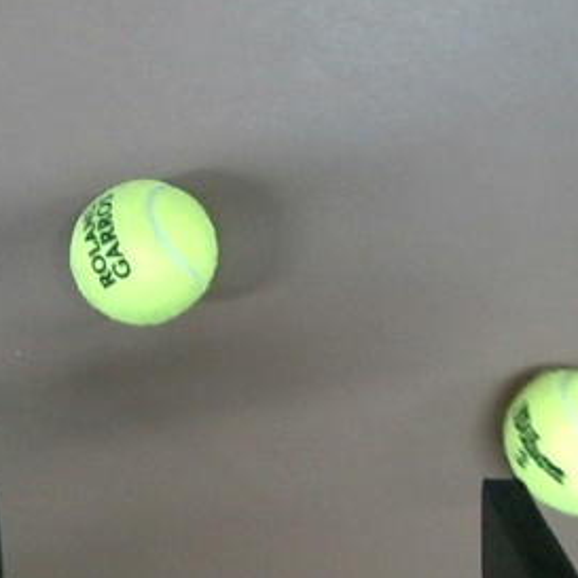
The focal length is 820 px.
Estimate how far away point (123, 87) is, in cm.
41.0
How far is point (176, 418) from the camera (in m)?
0.43
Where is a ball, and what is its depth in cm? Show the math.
Position in the image: (142, 248)
Endpoints: (70, 253), (217, 253)
Size in the image = 217 - 70 = 147 px
Actual size ~ 6.5 cm
Distance from the camera = focal length * actual size / size in the image = 820 * 6.5 / 147 = 36.3 cm
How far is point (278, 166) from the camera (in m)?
0.41
